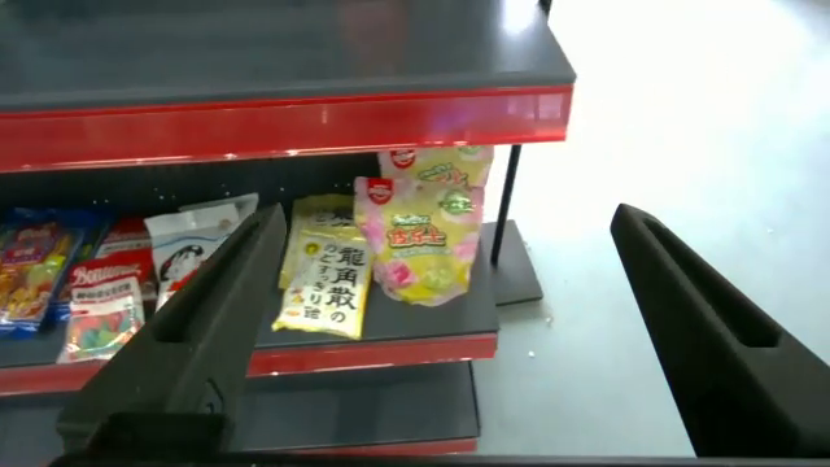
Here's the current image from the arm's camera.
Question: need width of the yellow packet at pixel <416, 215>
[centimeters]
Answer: Probably around 15.1 cm.

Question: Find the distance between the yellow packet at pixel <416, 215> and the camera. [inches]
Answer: The camera is 22.3 in from the yellow packet at pixel <416, 215>.

